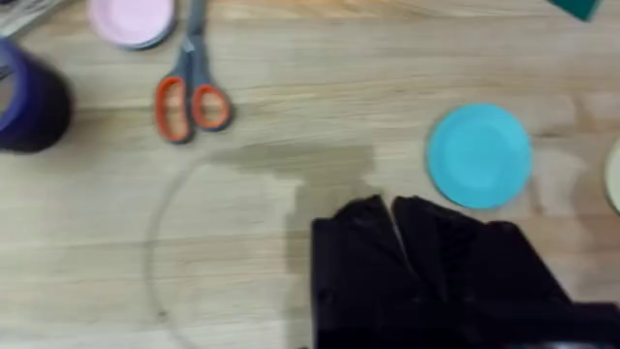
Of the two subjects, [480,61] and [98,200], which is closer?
[98,200]

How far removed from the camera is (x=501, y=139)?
387mm

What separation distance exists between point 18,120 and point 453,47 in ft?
1.41

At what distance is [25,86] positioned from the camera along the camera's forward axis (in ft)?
0.97

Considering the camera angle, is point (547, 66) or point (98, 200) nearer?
point (98, 200)

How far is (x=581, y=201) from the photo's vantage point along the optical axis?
0.40 metres

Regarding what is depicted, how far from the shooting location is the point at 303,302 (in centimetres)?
37.3

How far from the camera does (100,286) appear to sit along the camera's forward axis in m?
0.36

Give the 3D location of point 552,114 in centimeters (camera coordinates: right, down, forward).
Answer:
(27.6, -7.1, 39.7)

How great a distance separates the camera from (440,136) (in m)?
0.38

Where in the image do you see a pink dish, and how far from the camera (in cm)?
[133,19], 36.5 cm

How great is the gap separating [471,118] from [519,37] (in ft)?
0.37

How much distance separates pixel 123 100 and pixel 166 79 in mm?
53

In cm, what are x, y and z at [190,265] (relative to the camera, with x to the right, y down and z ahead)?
(-12.1, 9.0, 36.7)

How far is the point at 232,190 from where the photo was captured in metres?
0.37

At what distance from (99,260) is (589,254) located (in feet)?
1.74

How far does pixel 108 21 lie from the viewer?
0.36m
